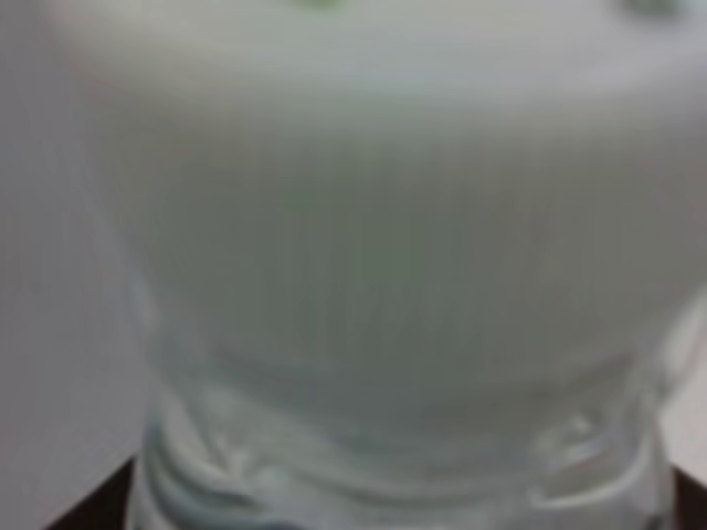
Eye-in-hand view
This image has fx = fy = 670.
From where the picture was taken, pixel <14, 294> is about 22.9 cm away.
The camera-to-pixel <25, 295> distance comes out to 22.9 cm.
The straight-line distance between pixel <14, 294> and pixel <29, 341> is 1.7 cm.
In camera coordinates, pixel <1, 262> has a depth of 22.9 cm.
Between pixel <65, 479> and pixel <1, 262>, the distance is 7.7 cm.
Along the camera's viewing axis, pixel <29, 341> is 23.1 cm out.
